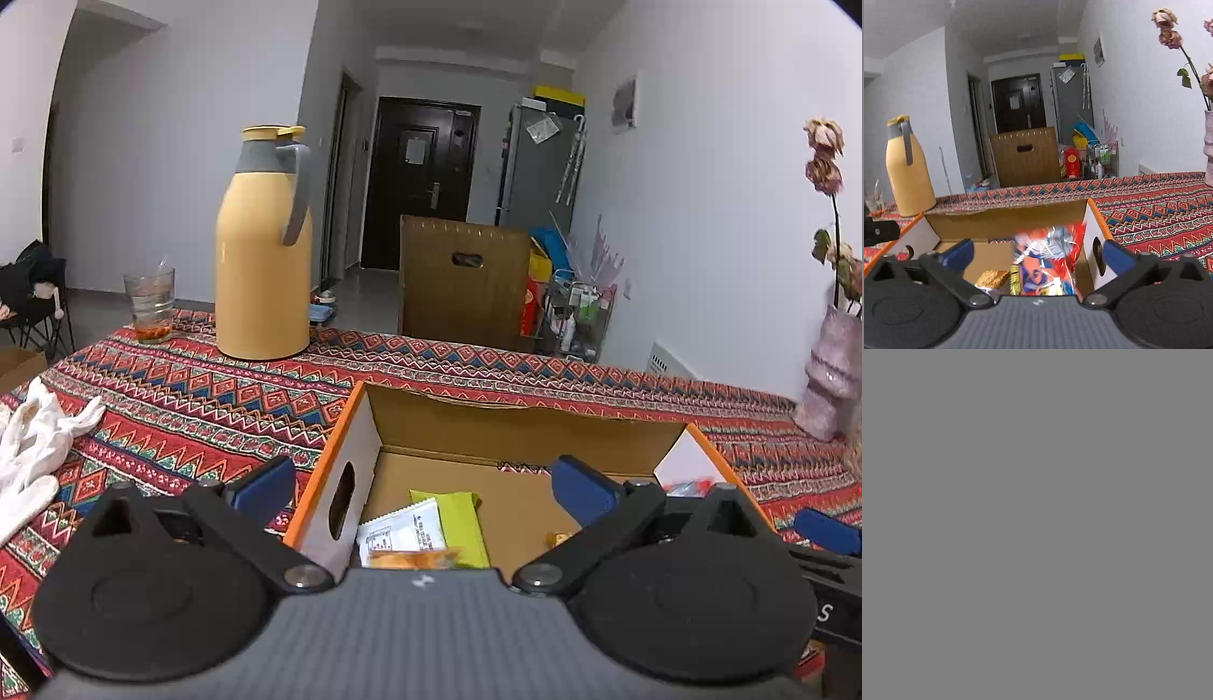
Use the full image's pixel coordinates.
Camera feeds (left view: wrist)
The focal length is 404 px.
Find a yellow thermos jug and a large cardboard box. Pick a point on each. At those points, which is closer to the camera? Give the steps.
Yellow thermos jug: pixel (265, 257), depth ≈ 45.6 cm
Large cardboard box: pixel (464, 273), depth ≈ 111.4 cm
Comparison: 45.6 < 111.4
Answer: yellow thermos jug
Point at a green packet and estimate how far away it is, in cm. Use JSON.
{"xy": [464, 523], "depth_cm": 25.9}
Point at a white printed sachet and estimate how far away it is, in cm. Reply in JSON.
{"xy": [403, 529], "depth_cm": 24.7}
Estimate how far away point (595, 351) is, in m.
2.037
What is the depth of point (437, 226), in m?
1.087
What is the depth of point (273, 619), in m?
0.047
